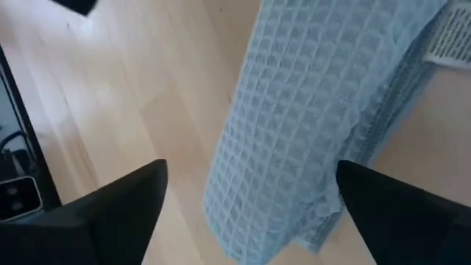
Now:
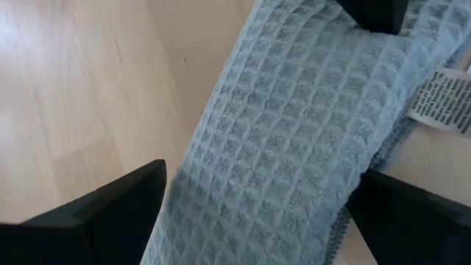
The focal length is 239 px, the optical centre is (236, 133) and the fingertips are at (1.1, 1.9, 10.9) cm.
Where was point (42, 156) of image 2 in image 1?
[132, 105]
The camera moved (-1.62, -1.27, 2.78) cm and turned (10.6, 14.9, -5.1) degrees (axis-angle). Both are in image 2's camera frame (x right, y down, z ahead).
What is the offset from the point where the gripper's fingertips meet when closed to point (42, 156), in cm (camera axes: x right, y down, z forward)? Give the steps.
In image 1: (132, 105)
Lens distortion: small
Corrected for the turn = (132, 105) rotated by (-10.6, -14.9, 5.1) degrees = (49, 135)
Shift in y = 135 - 156 = -21 px
Pixels from centre = 135 - 133 = 2 px
Depth = (focal length × move down - pixels from centre × move ahead) / shift = (239 × (-1.27) - 2 × 2.78) / (-21) = (-303.53 - 5.56) / (-21) = -309.09 / (-21) = 14.7 cm
Right of the camera ≈ -12.1 cm
Down from the camera ≈ 1.4 cm
Offset = (right, down, depth) - fingertips = (-12.1, 1.4, 14.7) - (1.1, 1.9, 10.9) = (-13.2, -0.5, 3.8) cm
Is that point where the fingertips would close? no
